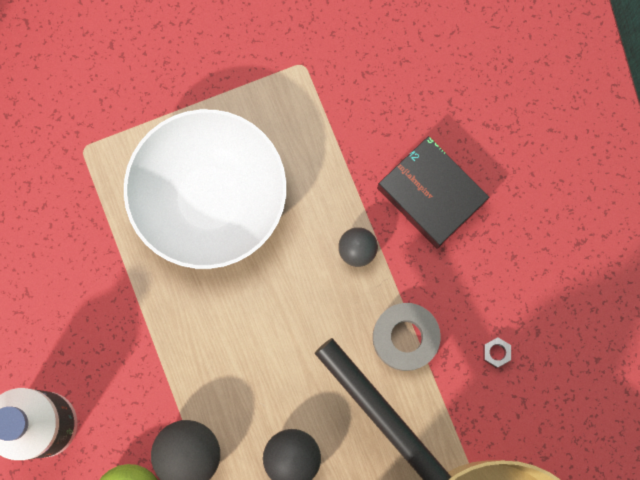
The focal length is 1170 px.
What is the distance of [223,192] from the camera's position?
120.1cm

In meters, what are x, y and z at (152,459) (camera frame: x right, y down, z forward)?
(-0.159, 0.209, 1.116)

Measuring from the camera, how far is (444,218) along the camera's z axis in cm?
117.3

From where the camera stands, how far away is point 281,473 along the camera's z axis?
3.641 ft

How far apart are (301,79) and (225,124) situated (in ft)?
0.336

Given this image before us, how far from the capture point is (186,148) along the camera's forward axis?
1197 mm

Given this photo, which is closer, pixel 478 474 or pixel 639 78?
pixel 478 474

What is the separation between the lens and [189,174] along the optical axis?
1204 mm

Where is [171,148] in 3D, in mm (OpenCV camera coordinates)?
(-151, -93, 1191)

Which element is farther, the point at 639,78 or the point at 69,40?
the point at 639,78

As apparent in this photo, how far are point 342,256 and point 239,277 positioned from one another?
0.357ft

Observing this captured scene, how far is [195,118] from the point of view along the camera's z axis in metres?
1.173

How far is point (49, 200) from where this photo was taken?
3.948 ft

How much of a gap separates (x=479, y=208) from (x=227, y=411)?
32.8 cm

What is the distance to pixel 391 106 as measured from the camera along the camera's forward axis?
122.0cm

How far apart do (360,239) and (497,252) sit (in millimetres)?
147

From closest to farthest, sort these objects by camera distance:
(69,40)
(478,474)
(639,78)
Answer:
(478,474) < (69,40) < (639,78)
